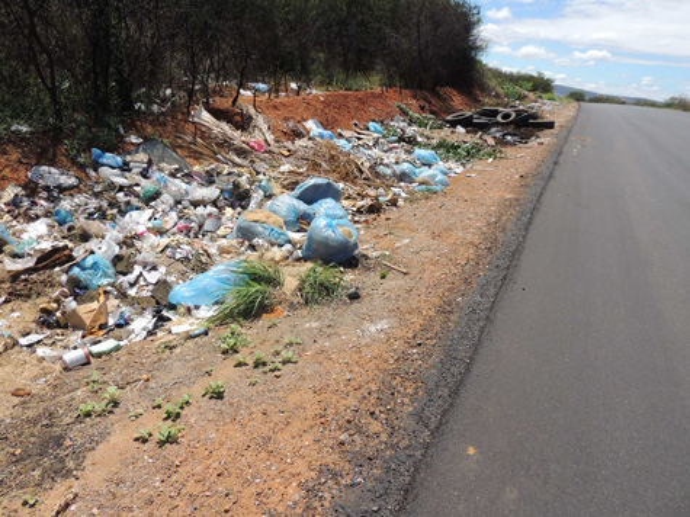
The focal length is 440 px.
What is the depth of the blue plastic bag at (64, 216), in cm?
541.0
